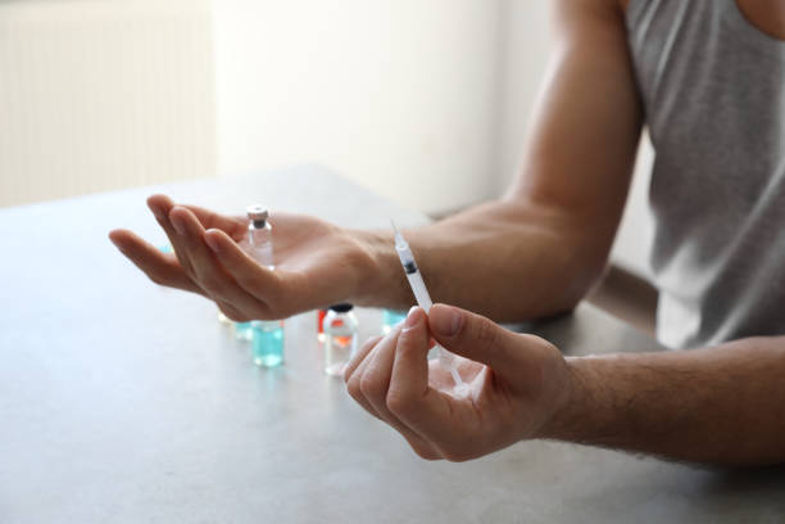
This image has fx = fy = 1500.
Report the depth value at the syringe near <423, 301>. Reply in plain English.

Somewhere near 88.3 cm.

